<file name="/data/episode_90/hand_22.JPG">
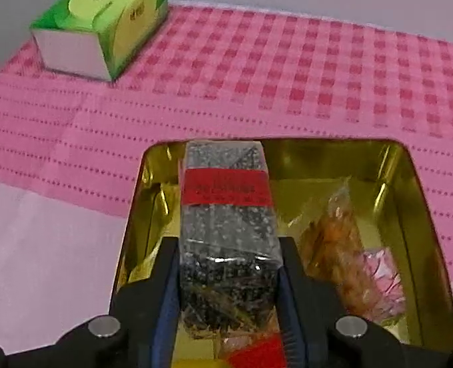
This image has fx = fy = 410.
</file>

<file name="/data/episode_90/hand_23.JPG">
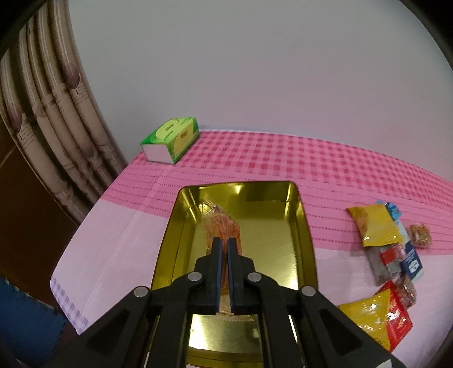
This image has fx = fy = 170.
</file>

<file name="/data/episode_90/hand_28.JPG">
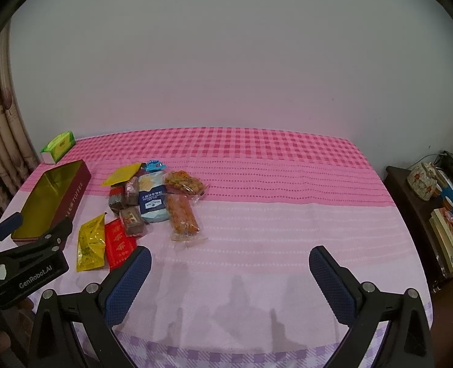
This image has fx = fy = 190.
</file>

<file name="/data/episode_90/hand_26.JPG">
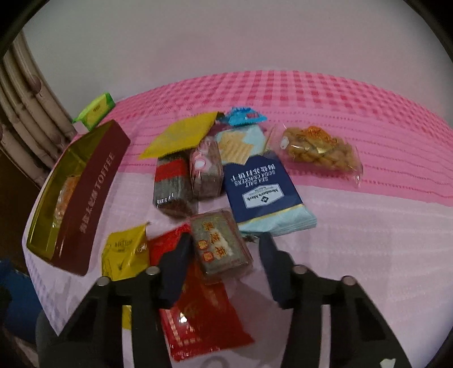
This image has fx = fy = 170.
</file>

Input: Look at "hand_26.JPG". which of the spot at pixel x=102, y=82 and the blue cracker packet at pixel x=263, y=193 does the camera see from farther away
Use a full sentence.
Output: In terms of distance to the camera, between the spot at pixel x=102, y=82 and the blue cracker packet at pixel x=263, y=193 the larger belongs to the spot at pixel x=102, y=82.
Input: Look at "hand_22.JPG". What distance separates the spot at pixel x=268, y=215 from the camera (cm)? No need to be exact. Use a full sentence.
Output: The z-distance from the camera to the spot at pixel x=268, y=215 is 12 centimeters.
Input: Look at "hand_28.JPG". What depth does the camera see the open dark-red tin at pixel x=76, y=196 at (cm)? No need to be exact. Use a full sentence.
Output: The distance from the camera to the open dark-red tin at pixel x=76, y=196 comes out to 32 centimeters.
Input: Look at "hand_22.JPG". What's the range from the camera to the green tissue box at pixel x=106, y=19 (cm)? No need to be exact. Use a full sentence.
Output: The camera sees the green tissue box at pixel x=106, y=19 at a depth of 35 centimeters.
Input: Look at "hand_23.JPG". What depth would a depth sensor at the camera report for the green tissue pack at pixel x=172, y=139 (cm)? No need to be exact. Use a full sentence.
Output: Looking through the camera, the green tissue pack at pixel x=172, y=139 is about 37 centimeters away.
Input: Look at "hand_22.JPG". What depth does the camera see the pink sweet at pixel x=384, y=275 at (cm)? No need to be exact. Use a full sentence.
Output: Seen from the camera, the pink sweet at pixel x=384, y=275 lies at a depth of 22 centimeters.
